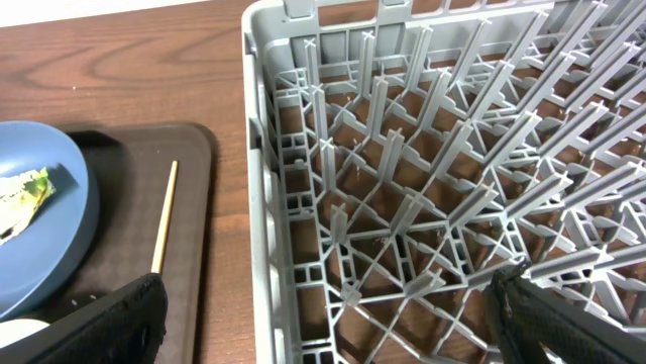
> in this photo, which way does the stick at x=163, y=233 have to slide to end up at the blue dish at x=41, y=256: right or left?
left
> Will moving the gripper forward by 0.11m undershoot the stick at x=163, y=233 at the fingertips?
yes
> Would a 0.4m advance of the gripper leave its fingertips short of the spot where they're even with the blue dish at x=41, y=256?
no
